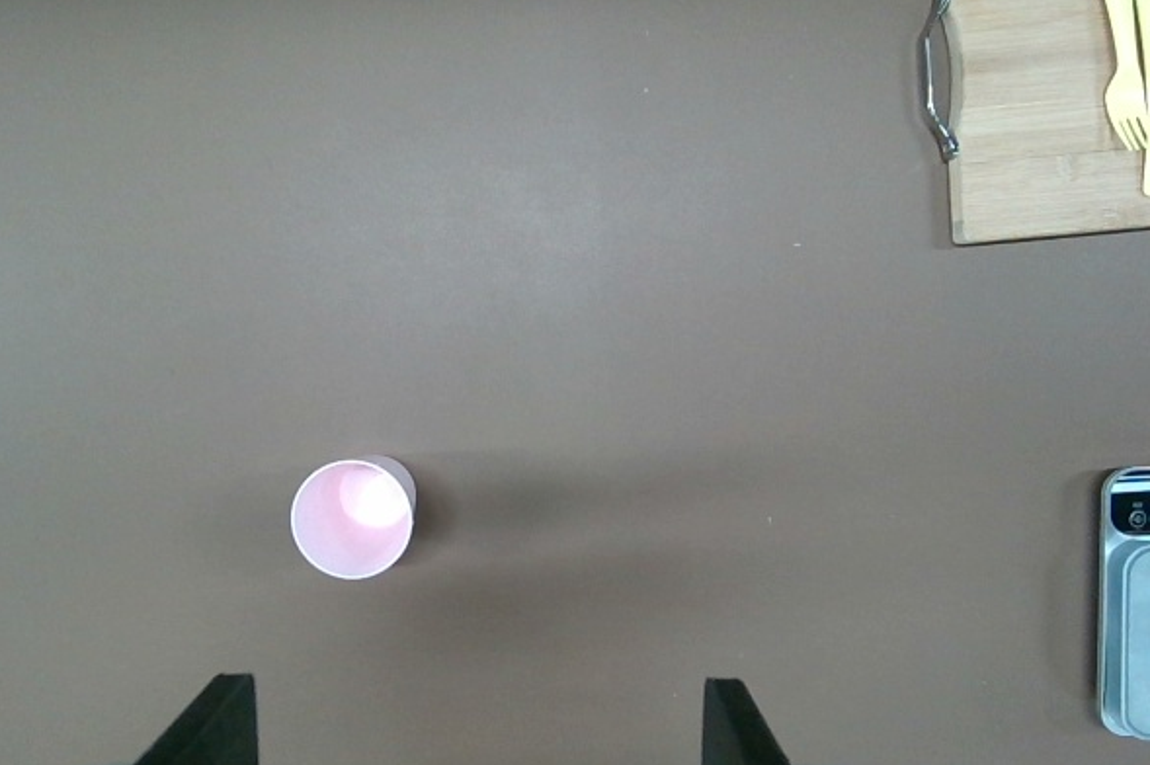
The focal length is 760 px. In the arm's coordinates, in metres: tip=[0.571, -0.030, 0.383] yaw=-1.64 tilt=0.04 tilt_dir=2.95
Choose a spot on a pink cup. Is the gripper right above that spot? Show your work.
Pink cup: pixel (354, 508)
Going straight down, the gripper lands at: (520, 427)
Gap right in the image ~ -0.121 m
Gap up in the image ~ -0.056 m
Image right, in the arm's axes = (cos(yaw), sin(yaw)) = (cos(-1.64), sin(-1.64)) = (-0.069, -0.998)
Image up, in the arm's axes = (-sin(yaw), cos(yaw)) = (0.998, -0.069)
Move = gap right * image right + gap up * image up = -0.121 * (-0.069, -0.998) + (-0.056) * (0.998, -0.069) = (-0.048, 0.125) m
Goal = tip + move = (0.571, -0.030) + (-0.048, 0.125) = (0.523, 0.095) m
Length of the move = sqrt((-0.048)**2 + 0.125**2) = 0.134 m
Lined up (within 0.02 m)? 0.134 >= 0.02, so no
